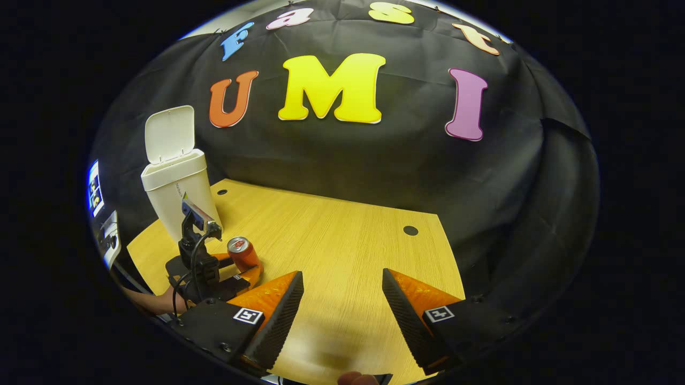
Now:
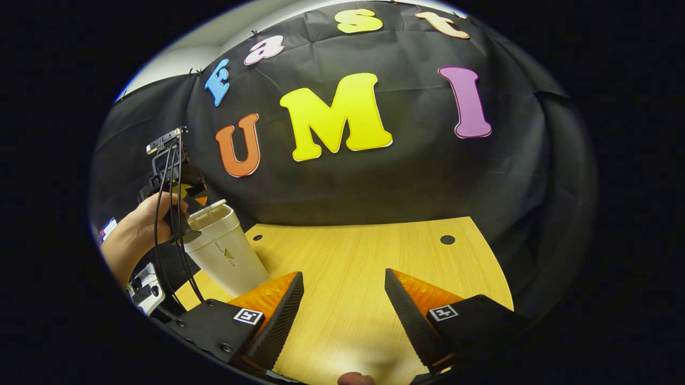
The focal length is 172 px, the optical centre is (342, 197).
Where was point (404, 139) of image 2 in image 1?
[392, 121]
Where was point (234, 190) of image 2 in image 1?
[211, 140]
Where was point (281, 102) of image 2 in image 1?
[284, 64]
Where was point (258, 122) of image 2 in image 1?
[256, 79]
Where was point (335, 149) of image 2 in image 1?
[321, 115]
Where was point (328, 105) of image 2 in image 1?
[329, 74]
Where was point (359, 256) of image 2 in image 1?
[317, 227]
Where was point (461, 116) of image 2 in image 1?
[456, 115]
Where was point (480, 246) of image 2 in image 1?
[442, 243]
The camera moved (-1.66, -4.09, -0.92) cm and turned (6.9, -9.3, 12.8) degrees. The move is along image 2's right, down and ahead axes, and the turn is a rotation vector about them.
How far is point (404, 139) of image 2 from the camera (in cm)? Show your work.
Match in image 1: (392, 121)
Lens distortion: too large to triangulate
Estimated depth ≈ 46.8 cm
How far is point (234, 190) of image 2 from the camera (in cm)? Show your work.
Match in image 1: (211, 140)
Lens distortion: too large to triangulate
Estimated depth ≈ 70.9 cm
